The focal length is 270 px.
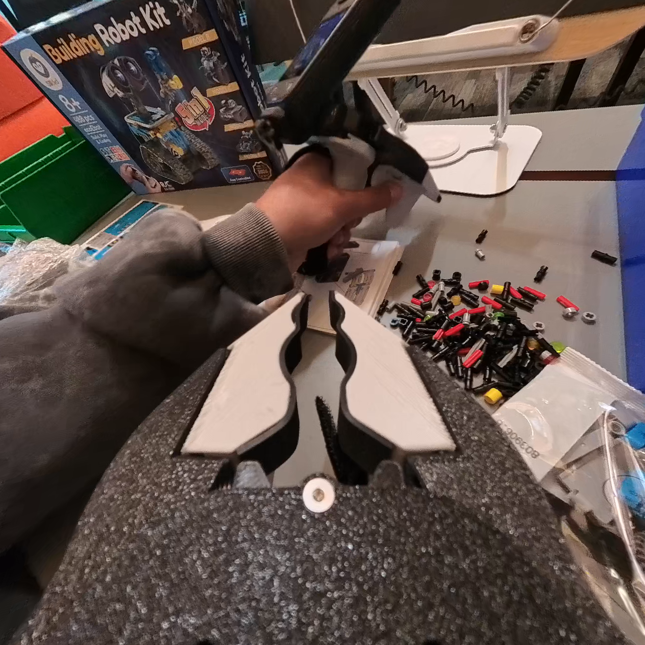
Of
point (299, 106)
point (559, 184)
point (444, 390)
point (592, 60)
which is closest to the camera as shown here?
point (444, 390)

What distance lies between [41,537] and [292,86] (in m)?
0.363

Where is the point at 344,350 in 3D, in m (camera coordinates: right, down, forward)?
(0.008, 0.011, 0.105)

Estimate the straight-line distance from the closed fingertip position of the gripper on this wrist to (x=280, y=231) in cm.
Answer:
8.0

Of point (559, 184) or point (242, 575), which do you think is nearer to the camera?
point (242, 575)

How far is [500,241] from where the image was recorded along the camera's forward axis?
264 millimetres

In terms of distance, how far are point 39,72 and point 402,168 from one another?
532mm

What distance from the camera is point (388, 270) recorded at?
10.71 inches

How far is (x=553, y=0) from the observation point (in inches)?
7.33

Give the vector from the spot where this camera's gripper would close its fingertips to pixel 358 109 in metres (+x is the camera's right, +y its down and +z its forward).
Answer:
(0.026, -0.135, 0.038)

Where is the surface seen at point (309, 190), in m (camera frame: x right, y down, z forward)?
(-0.010, -0.105, 0.216)

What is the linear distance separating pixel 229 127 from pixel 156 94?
0.330ft

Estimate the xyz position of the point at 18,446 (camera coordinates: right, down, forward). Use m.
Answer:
(-0.165, 0.067, 0.147)

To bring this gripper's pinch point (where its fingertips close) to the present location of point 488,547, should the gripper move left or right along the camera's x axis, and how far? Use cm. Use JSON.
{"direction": "right", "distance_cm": 2.8}

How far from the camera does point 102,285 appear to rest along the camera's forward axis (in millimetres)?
159

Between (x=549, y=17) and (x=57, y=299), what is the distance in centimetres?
37.3

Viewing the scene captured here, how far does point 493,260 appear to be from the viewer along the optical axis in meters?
0.253

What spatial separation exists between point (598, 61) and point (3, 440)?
10.839 feet

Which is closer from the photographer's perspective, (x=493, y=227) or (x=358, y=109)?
(x=358, y=109)

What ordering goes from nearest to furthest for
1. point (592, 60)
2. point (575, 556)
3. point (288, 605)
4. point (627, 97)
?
point (288, 605)
point (575, 556)
point (627, 97)
point (592, 60)

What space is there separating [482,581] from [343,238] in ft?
0.804

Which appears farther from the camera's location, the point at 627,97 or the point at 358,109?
the point at 627,97

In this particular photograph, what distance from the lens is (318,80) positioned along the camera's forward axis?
0.181 metres

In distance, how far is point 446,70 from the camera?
9.53 inches

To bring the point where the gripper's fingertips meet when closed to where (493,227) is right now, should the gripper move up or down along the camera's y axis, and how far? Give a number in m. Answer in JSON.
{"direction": "up", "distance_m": 0.082}

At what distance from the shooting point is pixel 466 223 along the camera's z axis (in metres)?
0.289

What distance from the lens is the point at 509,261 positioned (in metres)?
0.248
